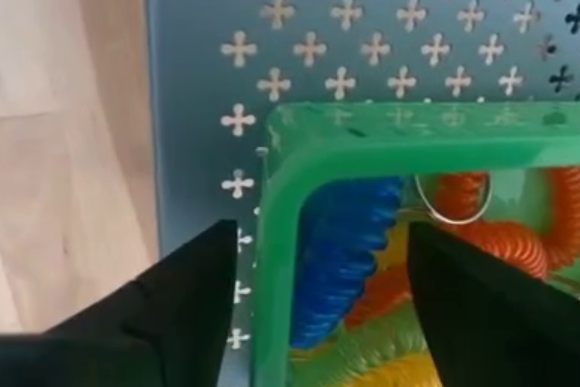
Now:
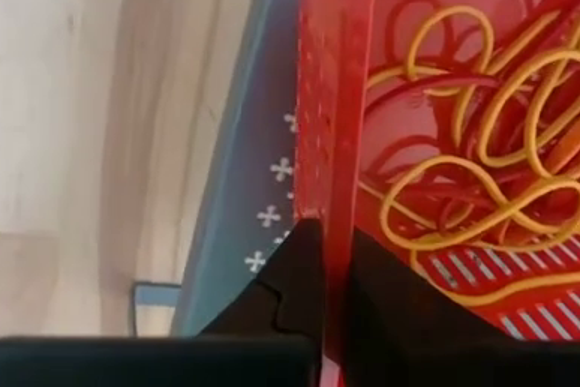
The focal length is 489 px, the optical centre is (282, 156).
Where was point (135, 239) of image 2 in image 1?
[146, 105]
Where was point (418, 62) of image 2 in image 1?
out of view
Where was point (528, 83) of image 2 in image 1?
out of view
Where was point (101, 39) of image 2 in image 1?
out of view
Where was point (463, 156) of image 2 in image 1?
out of view
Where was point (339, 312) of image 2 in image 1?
on the gripper
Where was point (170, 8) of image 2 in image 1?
out of view
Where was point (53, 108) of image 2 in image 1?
out of view
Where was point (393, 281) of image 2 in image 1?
on the gripper
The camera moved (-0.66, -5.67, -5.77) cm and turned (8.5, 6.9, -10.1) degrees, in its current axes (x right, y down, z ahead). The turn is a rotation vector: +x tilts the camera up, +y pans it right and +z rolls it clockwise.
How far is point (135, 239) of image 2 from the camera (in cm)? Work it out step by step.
In image 1: (146, 105)
Lens distortion: small
With the camera's turn undone = (146, 105) rotated by (-8.5, -6.9, 10.1) degrees = (87, 148)
Disparity in y = 148 − 239 = -91 px
Pixels from centre = 148 − 156 = -8 px
Depth = (focal length × move down − pixels from centre × move ahead) / disparity = (489 × (-5.67) − (-8) × (-5.77)) / (-91) = (-2772.63 − 46.16) / (-91) = -2818.79 / (-91) = 31.0 cm
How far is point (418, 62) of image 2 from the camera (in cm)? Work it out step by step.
In image 1: out of view, so can't triangulate
Depth ≈ 14.9 cm
